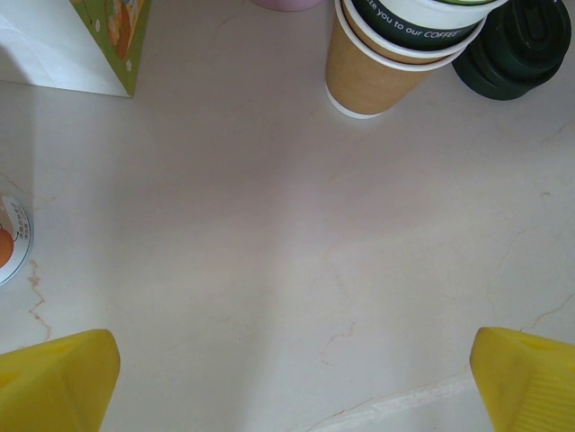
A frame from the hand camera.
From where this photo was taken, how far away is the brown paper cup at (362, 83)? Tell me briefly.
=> The distance between the lens and the brown paper cup at (362, 83) is 23.8 cm.
